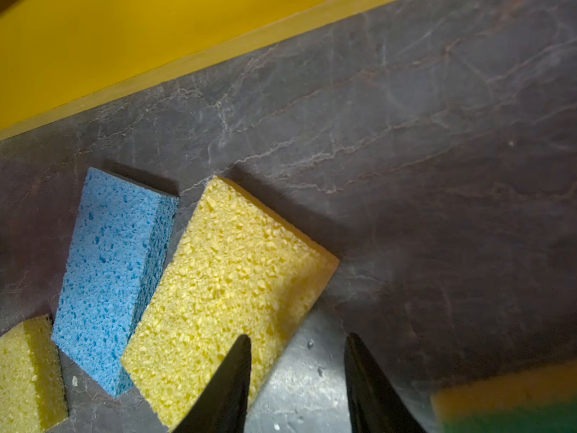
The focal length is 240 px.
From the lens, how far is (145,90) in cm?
17.5

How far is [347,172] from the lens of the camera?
4.54 inches

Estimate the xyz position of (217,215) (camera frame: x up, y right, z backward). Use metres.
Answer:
(0.000, -0.036, -0.125)

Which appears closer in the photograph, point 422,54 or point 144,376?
point 422,54

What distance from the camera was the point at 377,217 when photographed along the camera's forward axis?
109 millimetres

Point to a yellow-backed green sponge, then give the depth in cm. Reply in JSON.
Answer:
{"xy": [552, 409], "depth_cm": 7.2}

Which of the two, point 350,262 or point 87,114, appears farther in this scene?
point 87,114

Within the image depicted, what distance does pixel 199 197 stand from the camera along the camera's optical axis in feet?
0.495

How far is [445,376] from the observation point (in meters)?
0.097

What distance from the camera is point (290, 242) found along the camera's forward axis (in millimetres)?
108

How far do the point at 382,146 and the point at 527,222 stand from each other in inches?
2.37

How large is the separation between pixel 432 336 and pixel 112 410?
0.210 metres

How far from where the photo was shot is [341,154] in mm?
117

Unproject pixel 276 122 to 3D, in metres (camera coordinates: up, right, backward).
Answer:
(0.048, -0.006, -0.131)

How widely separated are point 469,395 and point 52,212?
0.999ft

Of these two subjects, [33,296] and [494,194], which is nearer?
[494,194]

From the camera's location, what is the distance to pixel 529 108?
0.089 meters

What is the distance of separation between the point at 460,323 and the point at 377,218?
0.050 meters
